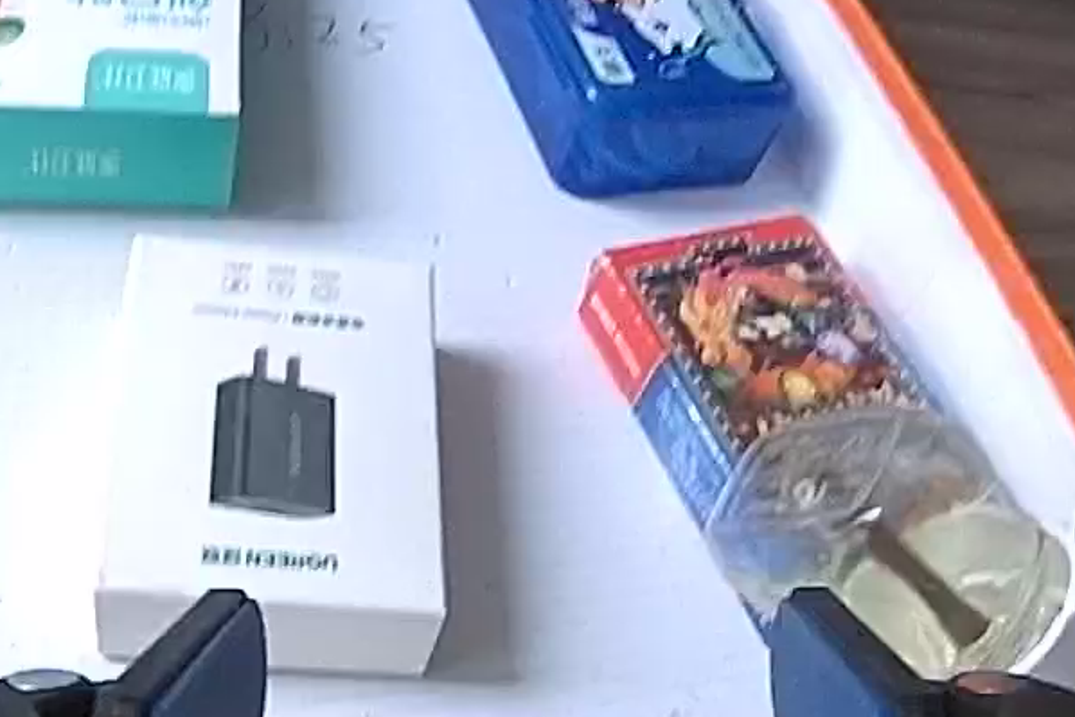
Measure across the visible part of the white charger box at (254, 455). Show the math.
Real span ≈ 5.6 cm
Edge pixels: (111, 445), (440, 468)
Apparent span = √((440 - 111)² + (468 - 445)²) = 330 px
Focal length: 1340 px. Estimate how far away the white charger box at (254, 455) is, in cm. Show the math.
Distance = focal length × real span / apparent span = 1340 × 5.6 / 330 = 22.7 cm
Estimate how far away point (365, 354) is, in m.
0.241
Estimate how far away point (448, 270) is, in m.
0.296
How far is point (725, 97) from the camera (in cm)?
31.0
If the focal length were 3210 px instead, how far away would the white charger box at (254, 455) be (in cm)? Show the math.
Distance = focal length × real span / apparent span = 3210 × 5.6 / 330 = 54.5 cm
